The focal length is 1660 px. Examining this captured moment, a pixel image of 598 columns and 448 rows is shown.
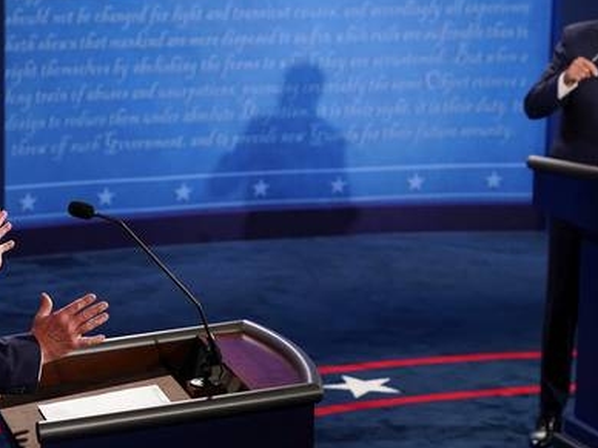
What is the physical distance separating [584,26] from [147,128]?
12.8ft

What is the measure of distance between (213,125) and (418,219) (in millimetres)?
1384

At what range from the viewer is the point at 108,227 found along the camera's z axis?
925 cm

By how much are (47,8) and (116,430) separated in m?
5.99

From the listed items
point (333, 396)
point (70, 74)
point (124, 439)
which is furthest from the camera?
point (70, 74)

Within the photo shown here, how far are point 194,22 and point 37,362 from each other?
620 centimetres

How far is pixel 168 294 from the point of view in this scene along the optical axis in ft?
27.2

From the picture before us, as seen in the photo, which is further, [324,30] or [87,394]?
[324,30]

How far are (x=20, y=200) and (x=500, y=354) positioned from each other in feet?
9.88

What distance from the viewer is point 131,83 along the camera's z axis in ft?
30.1

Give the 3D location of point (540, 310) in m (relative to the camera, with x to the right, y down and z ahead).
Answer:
(1.18, 0.42, 8.13)

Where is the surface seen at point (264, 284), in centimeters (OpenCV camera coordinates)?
(-18, 31, 853)

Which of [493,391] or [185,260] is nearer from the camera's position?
[493,391]

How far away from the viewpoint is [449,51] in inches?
388

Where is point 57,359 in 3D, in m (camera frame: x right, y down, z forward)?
(-0.52, 0.29, 3.55)

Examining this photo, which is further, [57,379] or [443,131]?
[443,131]

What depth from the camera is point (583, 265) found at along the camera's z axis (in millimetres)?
5710

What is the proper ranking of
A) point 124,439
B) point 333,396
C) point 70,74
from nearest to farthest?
point 124,439 < point 333,396 < point 70,74

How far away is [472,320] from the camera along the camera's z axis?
7.90m

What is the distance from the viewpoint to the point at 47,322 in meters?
3.27

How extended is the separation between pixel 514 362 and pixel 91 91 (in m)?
3.10

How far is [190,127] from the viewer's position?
940 centimetres

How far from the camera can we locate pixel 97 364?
3.70 meters
